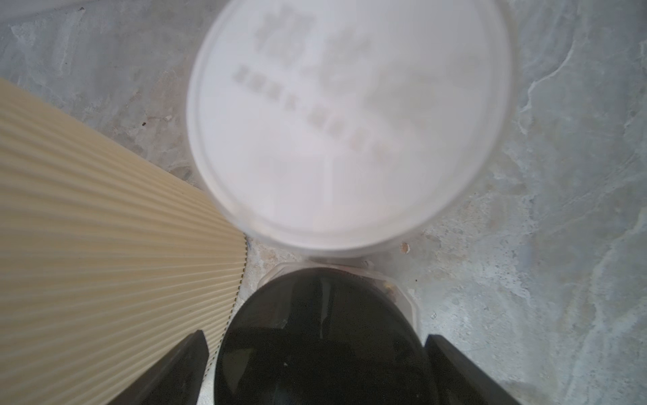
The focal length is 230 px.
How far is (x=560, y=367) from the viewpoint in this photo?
0.526 feet

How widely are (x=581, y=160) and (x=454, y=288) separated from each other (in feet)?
0.448

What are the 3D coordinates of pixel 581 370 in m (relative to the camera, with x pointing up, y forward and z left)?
(-0.101, 0.158, -0.188)

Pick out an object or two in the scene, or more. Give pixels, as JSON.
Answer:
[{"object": "black-lidded jar", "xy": [322, 371]}]

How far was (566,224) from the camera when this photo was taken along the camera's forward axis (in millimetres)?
173

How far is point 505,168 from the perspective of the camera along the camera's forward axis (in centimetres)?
18.8

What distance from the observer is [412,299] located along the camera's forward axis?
0.606ft

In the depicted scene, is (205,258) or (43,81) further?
(43,81)

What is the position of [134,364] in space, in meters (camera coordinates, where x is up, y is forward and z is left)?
(-0.069, 0.113, 0.090)

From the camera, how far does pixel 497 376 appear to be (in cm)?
16.6

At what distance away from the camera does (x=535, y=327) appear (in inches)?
6.56

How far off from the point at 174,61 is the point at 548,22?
39.1 centimetres

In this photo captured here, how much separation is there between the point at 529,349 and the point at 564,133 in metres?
0.161

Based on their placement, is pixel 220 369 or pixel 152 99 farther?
pixel 152 99

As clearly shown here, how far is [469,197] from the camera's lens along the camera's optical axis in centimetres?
18.9

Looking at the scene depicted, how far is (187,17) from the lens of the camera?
292 mm

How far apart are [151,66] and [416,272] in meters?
0.382

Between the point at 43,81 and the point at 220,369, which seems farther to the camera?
the point at 43,81
